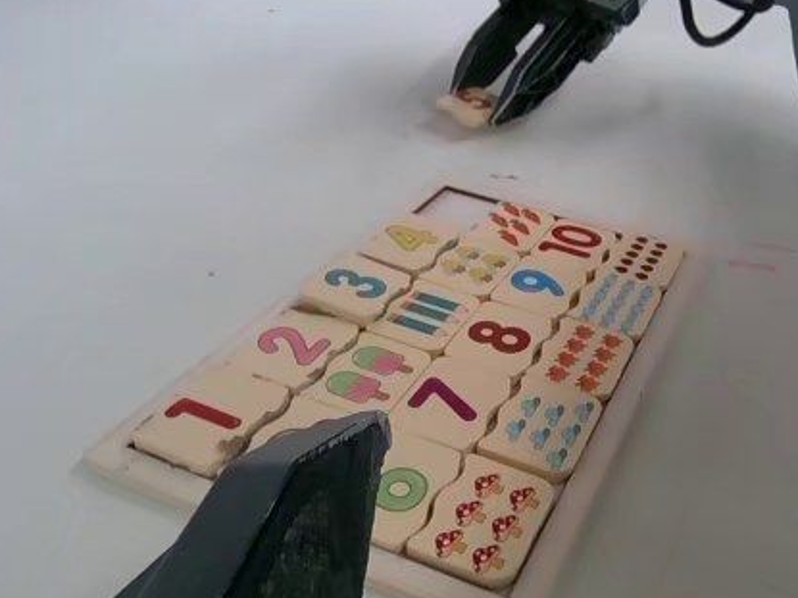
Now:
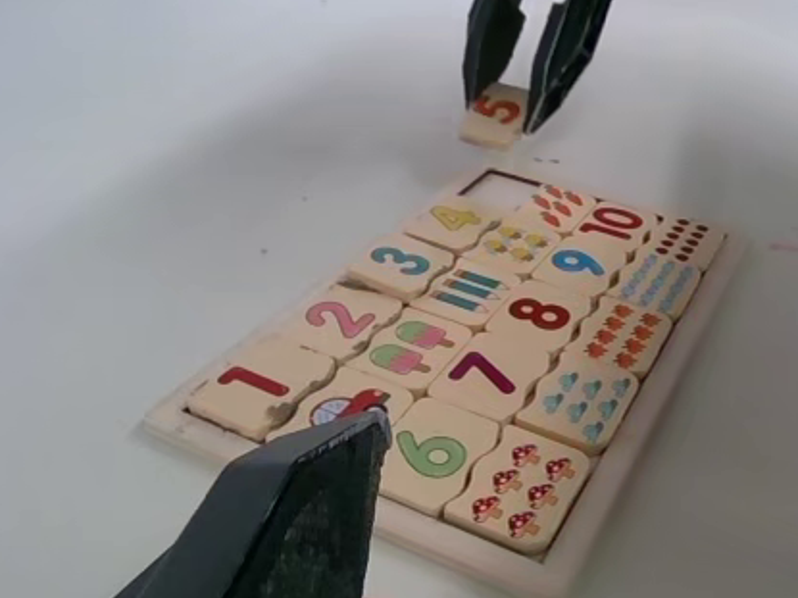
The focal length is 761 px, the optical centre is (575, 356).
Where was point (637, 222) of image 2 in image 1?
[596, 240]
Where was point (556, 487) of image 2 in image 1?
[520, 518]
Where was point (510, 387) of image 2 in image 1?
[471, 414]
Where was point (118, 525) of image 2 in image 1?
[59, 572]
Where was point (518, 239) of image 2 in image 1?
[476, 259]
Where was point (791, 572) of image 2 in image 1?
[758, 597]
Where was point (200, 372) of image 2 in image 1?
[146, 404]
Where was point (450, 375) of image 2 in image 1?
[410, 403]
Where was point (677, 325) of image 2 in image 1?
[639, 346]
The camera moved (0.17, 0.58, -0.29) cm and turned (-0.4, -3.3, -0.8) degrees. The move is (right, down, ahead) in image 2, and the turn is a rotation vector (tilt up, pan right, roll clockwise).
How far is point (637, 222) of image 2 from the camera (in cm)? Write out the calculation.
Match in image 1: (596, 240)
Lens distortion: small
With the camera's turn undone = (596, 240) rotated by (0.4, 3.3, 0.8) degrees = (642, 235)
Parallax in y = 235 - 222 = 13 px
Pixels from centre = 235 - 356 = -121 px
Depth = (focal length * move down - pixels from centre * move ahead) / parallax = (761 * 0.58 - (-121) * (-0.29)) / 13 = (441.38 - 35.09) / 13 = 406.29 / 13 = 31.3 cm
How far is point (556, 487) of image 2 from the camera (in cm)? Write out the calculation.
Match in image 1: (520, 518)
Lens distortion: small
With the camera's turn undone = (520, 518) rotated by (0.4, 3.3, 0.8) degrees = (562, 512)
Parallax in y = 512 - 487 = 25 px
Pixels from centre = 512 - 356 = 156 px
Depth = (focal length * move down - pixels from centre * move ahead) / parallax = (761 * 0.58 - 156 * (-0.29)) / 25 = (441.38 - (-45.24)) / 25 = 486.62 / 25 = 19.5 cm
